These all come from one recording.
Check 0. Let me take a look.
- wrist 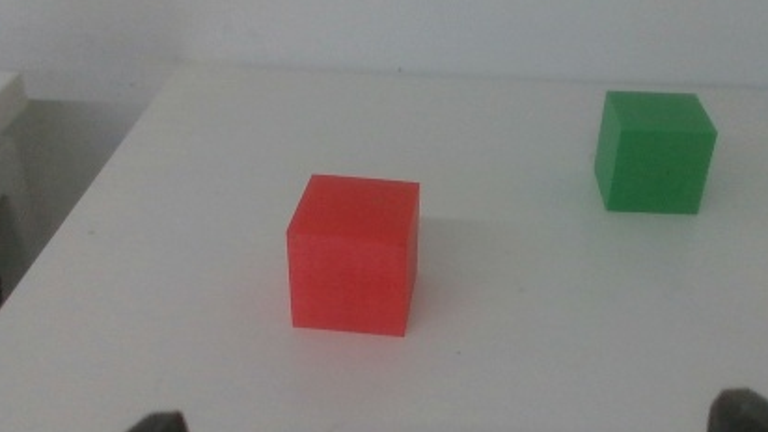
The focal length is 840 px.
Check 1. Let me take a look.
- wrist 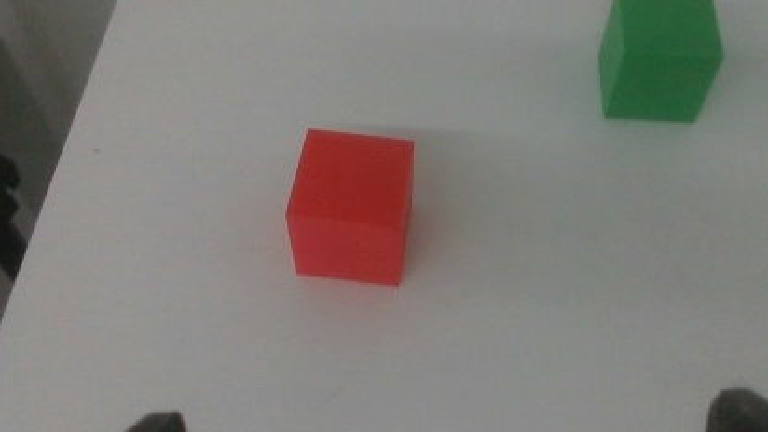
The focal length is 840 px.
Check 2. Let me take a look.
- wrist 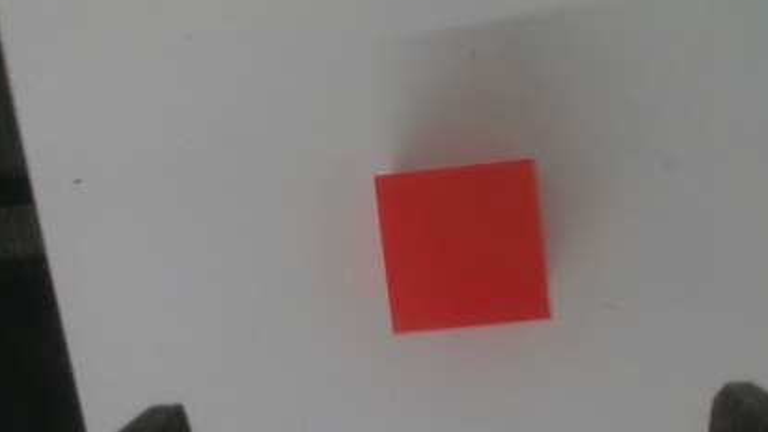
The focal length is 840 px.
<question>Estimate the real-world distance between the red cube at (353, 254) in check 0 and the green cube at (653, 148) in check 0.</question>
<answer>7.5 inches</answer>
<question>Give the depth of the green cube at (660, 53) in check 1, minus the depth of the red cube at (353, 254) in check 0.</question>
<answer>2.9 inches</answer>
